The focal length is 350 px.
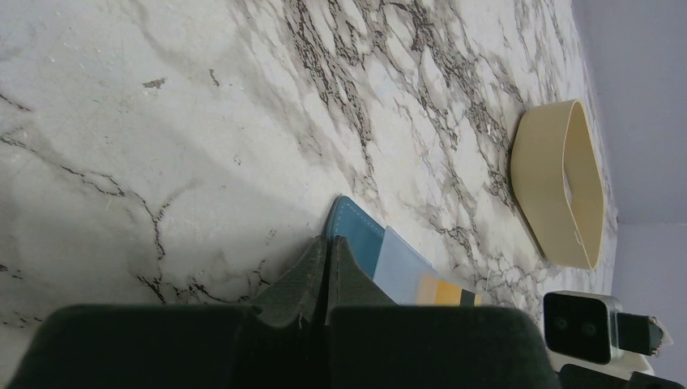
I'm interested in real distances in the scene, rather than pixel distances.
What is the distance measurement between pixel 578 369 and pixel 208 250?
227mm

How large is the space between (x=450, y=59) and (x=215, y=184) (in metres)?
0.183

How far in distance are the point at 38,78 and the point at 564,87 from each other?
0.507m

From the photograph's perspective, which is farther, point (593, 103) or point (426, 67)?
point (593, 103)

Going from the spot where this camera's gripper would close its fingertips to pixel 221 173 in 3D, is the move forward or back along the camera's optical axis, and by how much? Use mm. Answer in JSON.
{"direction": "back", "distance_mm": 28}

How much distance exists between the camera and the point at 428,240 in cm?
21.6

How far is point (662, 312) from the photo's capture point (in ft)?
2.170

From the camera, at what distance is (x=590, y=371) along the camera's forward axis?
206 mm

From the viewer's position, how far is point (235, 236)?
4.93 inches

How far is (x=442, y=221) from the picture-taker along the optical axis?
0.228 metres

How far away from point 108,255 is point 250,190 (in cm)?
4.9

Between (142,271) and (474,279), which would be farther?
(474,279)

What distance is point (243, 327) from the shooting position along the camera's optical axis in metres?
0.035

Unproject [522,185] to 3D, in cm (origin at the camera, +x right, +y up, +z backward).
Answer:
(14.7, 1.1, -29.4)

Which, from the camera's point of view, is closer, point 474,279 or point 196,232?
point 196,232

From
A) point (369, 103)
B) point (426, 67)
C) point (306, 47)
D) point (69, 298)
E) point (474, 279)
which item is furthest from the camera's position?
point (474, 279)

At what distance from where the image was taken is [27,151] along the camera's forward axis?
86 millimetres

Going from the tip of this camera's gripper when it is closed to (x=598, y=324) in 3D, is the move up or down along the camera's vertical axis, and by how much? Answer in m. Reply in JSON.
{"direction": "down", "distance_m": 0.064}

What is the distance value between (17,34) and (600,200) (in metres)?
0.476

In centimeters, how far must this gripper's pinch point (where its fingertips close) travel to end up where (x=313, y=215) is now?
1.4

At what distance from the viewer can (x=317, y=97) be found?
0.151 meters

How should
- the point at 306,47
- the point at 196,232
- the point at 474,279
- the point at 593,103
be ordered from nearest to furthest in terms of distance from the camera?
the point at 196,232, the point at 306,47, the point at 474,279, the point at 593,103

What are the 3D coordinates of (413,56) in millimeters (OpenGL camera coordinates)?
(38, 82, -202)

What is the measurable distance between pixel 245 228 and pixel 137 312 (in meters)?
0.096

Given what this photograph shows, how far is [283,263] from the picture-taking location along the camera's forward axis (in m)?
0.140

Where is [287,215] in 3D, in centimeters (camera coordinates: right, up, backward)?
(-2.4, -0.7, -14.1)

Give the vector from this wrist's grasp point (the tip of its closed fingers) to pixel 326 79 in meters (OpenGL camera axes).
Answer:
(-0.002, 0.071, -0.006)
